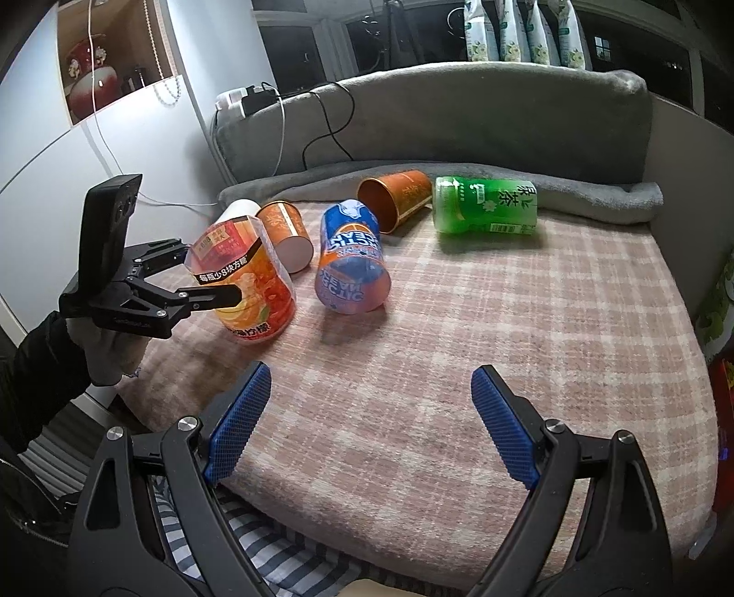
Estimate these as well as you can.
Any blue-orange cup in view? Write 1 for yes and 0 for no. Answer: 1
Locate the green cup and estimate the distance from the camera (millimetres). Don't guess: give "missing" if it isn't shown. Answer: (486, 206), 271 millimetres
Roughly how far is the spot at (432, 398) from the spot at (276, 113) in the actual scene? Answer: 529 millimetres.
